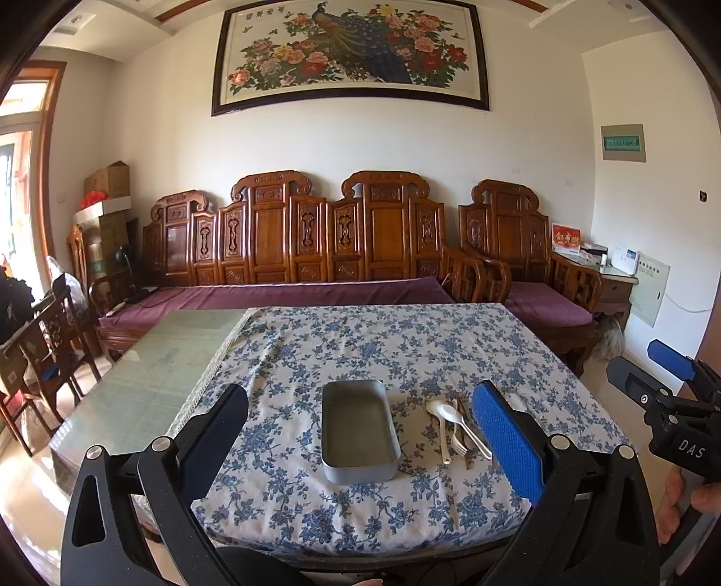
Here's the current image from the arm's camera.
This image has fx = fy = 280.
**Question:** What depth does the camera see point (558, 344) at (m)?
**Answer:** 1.14 m.

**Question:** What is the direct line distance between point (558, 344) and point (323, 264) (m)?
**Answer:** 1.39 m.

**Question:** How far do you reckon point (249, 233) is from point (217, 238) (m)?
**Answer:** 0.24 m.

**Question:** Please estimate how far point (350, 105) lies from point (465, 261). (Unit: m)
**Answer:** 1.16 m.

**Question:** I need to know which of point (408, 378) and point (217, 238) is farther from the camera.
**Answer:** Point (217, 238).

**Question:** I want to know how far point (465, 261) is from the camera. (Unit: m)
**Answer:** 1.21 m.

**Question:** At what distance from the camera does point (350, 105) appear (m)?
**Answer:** 1.37 m.

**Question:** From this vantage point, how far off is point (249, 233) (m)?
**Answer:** 1.58 m.

